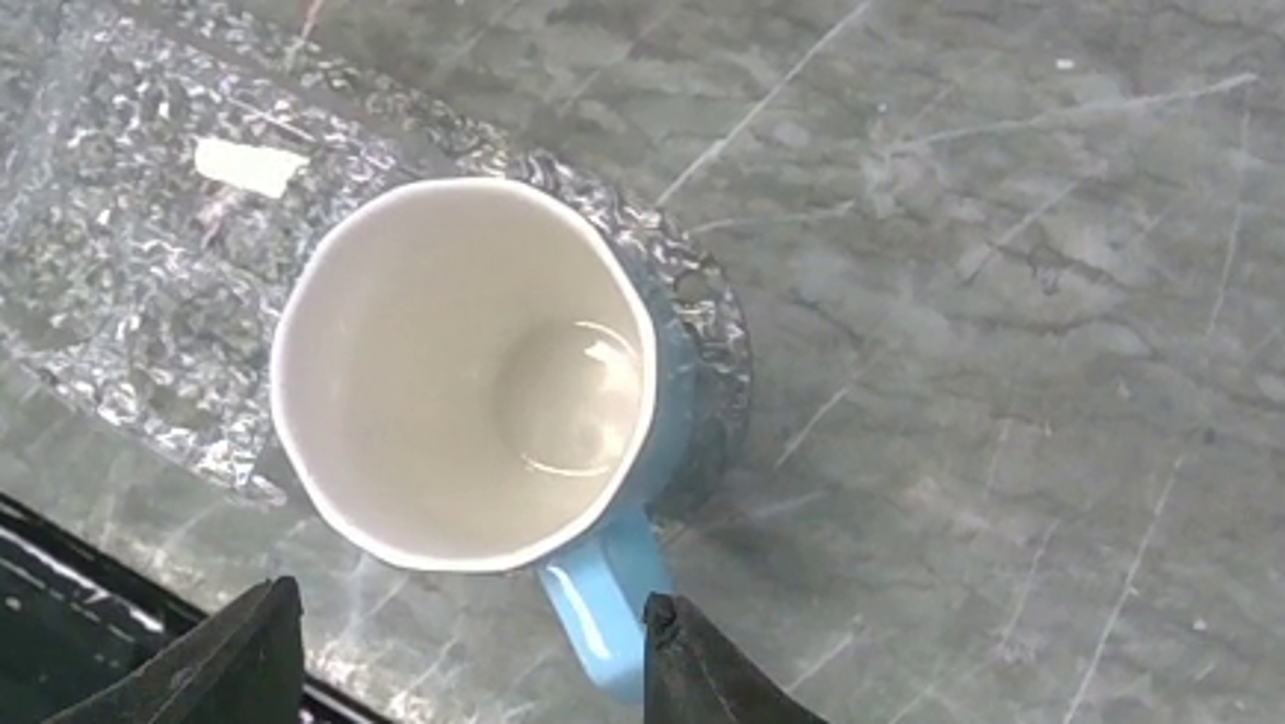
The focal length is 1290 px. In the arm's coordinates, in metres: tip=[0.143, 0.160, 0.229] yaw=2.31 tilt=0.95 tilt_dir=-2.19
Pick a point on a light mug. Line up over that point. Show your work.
Light mug: at (485, 364)
Spot straight below the gripper: (721, 548)
Gap right in the image: about -0.060 m
Gap up in the image: about 0.051 m
Image right, in the arm's axes = (cos(yaw), sin(yaw)) = (cos(2.31), sin(2.31)) = (-0.674, 0.739)
Image up, in the arm's axes = (-sin(yaw), cos(yaw)) = (-0.739, -0.674)
Move = gap right * image right + gap up * image up = -0.060 * (-0.674, 0.739) + 0.051 * (-0.739, -0.674) = (0.003, -0.079) m
Goal = tip + move = (0.143, 0.160) + (0.003, -0.079) = (0.146, 0.081) m
Length of the move = sqrt(0.003^2 + (-0.079)^2) = 0.079 m
Lined up before moving (within 0.02 m)? 0.079 >= 0.02, so no
